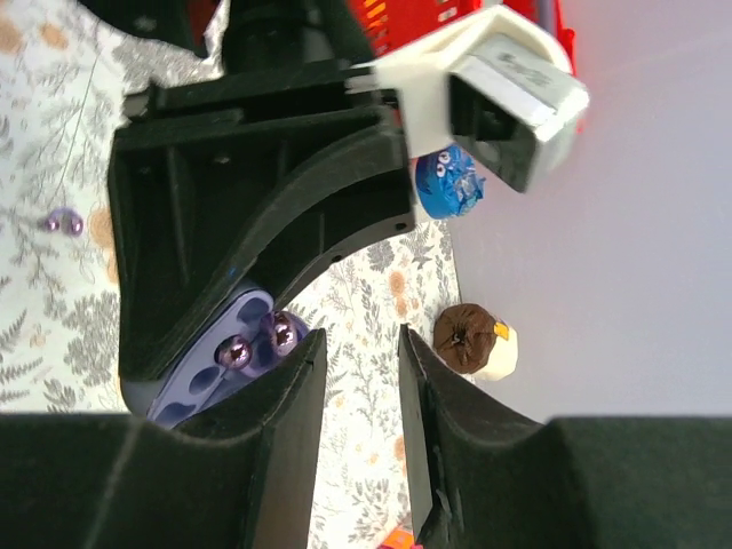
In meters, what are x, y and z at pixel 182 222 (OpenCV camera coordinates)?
(-0.062, -0.019, 0.152)

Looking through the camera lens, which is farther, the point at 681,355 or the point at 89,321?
the point at 681,355

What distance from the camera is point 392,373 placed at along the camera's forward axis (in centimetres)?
70.6

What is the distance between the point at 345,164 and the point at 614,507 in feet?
0.419

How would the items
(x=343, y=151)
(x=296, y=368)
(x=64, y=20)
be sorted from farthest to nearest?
(x=64, y=20) → (x=343, y=151) → (x=296, y=368)

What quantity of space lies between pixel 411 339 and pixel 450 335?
65.9cm

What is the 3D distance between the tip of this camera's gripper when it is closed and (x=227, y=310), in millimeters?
48

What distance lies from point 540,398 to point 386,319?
35.7cm

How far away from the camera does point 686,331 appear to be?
0.671 metres

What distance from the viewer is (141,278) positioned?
155mm

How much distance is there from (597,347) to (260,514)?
2.653 ft

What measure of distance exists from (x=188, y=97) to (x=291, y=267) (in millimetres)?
73

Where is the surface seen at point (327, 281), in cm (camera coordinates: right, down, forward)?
(-5.3, 0.3, 62.2)

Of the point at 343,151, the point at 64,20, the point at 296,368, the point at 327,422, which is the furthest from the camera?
the point at 327,422

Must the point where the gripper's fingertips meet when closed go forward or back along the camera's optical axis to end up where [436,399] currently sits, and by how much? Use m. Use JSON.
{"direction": "back", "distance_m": 0.062}

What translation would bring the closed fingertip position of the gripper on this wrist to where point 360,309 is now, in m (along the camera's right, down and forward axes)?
(-0.007, 0.025, 0.518)

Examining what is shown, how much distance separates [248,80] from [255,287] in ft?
0.238

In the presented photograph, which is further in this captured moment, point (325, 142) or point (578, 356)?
point (578, 356)

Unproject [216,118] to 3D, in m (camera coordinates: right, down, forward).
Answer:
(-0.049, -0.053, 0.148)

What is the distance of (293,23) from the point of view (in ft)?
0.570

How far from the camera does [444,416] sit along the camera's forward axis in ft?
0.252

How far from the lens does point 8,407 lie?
1.187 feet

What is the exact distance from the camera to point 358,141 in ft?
0.452

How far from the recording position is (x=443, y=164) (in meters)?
0.653

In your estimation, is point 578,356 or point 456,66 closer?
point 456,66

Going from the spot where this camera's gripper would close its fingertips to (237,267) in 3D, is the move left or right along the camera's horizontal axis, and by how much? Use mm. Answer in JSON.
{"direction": "left", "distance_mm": 42}

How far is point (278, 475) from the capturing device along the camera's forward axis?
0.216 feet
